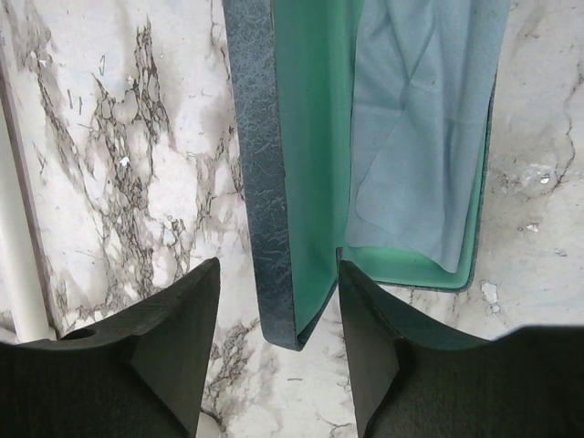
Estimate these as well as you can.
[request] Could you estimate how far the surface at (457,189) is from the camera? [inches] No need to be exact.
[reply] Somewhere near 6 inches.
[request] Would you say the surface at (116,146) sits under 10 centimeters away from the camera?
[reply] No.
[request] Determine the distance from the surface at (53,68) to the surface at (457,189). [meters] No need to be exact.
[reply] roughly 0.27 meters
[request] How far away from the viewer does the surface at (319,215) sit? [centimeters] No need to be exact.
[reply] Depth: 15 centimeters.
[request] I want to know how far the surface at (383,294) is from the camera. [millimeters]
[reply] Approximately 104 millimeters.
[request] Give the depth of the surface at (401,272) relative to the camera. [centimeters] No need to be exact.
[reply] Around 19 centimeters.
